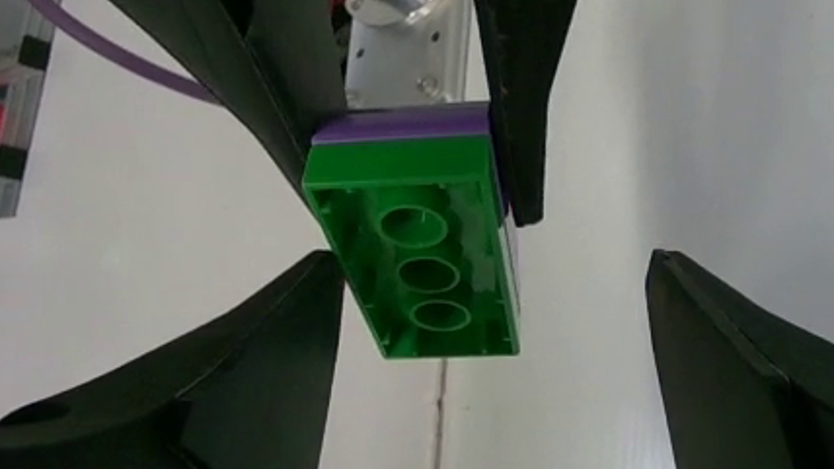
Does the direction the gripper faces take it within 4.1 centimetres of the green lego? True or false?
True.
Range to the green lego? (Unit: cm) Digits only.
14.3
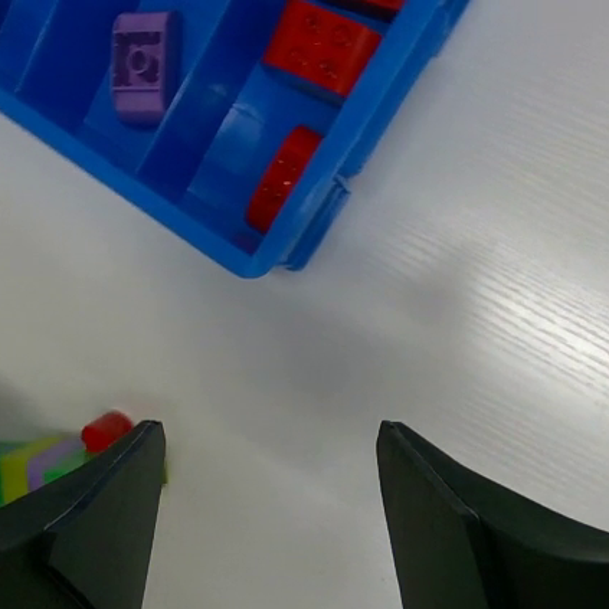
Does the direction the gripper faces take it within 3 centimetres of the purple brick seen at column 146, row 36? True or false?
False.
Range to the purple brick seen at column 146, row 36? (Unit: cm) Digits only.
31.0
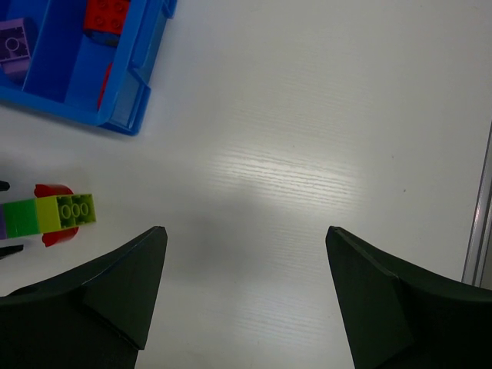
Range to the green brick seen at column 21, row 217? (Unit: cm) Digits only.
26.3
